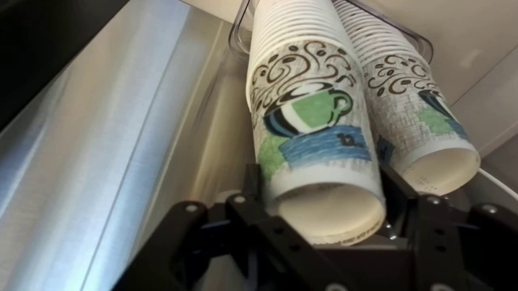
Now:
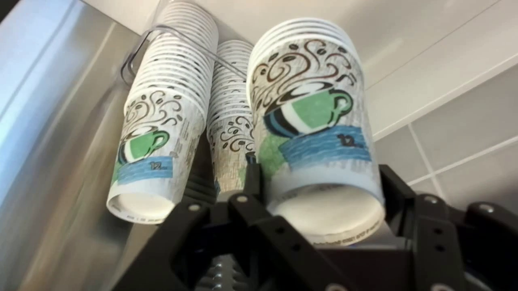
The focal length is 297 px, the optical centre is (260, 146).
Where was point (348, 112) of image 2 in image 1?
moved
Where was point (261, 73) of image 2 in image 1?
moved
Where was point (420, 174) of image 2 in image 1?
out of view
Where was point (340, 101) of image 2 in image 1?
moved
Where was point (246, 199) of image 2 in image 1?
on the gripper
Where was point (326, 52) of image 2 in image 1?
moved
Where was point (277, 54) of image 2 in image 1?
moved
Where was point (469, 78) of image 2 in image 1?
out of view
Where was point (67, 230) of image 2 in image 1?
hidden
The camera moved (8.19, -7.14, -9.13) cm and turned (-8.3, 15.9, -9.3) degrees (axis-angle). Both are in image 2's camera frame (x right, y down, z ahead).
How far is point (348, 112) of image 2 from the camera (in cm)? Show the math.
Match in image 1: it moved, so can't triangulate
Depth by eye ≈ 15.5 cm
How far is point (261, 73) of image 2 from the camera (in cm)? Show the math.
Match in image 1: it moved, so can't triangulate
Depth by eye ≈ 18.8 cm
